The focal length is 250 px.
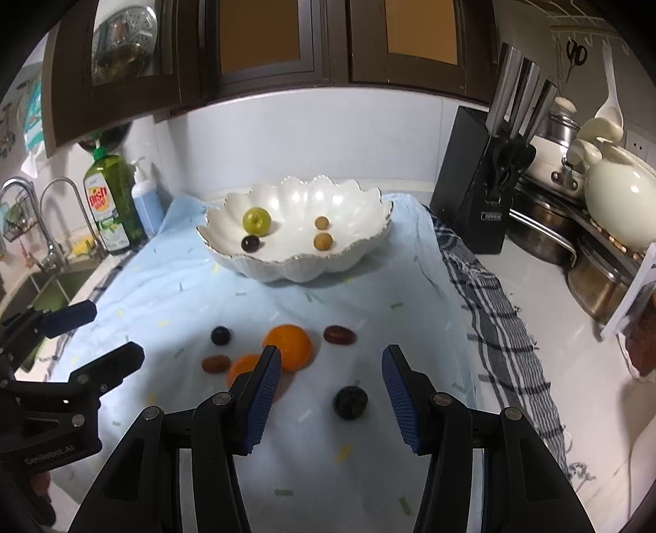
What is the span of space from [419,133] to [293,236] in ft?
1.04

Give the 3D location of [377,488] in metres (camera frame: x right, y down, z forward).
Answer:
(0.033, 0.149, 0.136)

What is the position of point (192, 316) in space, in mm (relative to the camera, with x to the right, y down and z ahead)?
(-171, 42, 275)

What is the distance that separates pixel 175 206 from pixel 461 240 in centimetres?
56.3

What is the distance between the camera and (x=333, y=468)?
5.94 inches

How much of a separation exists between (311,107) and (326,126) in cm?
4.8

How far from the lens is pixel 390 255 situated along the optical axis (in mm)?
358

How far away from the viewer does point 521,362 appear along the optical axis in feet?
0.68

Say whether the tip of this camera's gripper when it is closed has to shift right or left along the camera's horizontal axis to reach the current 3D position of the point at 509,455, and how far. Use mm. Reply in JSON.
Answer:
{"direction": "right", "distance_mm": 49}

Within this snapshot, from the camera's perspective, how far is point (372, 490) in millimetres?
135

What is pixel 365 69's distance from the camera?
37.5cm

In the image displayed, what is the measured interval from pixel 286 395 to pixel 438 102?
0.53 metres

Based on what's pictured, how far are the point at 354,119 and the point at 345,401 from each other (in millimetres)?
451

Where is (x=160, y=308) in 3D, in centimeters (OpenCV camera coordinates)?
(-23.3, 3.6, 28.5)

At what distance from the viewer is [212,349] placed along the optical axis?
23.9 cm

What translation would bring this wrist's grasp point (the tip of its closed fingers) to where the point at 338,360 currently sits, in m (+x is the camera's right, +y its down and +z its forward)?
(0.006, 0.036, 0.100)

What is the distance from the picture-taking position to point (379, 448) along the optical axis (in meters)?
0.16

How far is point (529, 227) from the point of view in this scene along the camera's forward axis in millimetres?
347

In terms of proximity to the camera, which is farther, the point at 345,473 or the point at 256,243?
the point at 256,243

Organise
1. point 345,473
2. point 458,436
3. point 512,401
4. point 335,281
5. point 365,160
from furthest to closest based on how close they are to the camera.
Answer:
point 365,160 → point 335,281 → point 512,401 → point 345,473 → point 458,436

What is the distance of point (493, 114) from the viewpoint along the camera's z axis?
0.22 meters

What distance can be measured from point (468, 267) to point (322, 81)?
50.0cm

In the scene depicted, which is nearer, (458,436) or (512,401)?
(458,436)

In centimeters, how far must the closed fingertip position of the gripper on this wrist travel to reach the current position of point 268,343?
10.2

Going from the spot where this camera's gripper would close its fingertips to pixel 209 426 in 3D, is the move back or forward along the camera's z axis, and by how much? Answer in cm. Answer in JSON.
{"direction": "back", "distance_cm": 6.9}

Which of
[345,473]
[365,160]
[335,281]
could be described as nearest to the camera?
[345,473]

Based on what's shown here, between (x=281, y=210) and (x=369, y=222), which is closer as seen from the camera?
(x=369, y=222)
